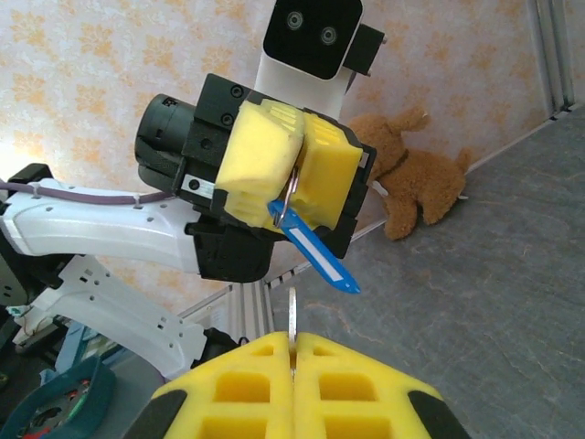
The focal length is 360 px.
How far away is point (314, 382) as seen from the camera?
68mm

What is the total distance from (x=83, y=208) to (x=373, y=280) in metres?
0.45

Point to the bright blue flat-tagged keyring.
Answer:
(315,249)

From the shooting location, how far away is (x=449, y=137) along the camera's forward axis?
739 mm

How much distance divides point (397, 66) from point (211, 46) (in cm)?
33.3

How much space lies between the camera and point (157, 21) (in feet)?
1.84

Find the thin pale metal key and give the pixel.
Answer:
[292,315]

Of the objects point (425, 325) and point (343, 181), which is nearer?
point (343, 181)

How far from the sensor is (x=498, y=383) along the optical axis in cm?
39.4

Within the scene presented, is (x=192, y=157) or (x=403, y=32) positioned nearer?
(x=192, y=157)

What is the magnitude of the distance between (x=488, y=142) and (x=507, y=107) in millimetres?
76

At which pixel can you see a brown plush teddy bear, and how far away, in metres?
(416,178), 0.610 metres

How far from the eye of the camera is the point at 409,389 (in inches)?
2.57

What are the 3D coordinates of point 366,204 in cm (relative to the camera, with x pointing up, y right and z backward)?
(2.6, 15.4, -77.6)

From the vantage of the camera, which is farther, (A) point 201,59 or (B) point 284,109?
(A) point 201,59

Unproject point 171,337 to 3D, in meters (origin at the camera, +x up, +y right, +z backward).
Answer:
(-0.153, -0.157, -0.448)

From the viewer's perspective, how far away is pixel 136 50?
0.58 metres

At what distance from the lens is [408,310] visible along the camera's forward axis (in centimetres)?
52.7

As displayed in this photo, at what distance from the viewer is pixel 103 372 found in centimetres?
73.3

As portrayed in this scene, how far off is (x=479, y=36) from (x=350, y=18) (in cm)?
61.4
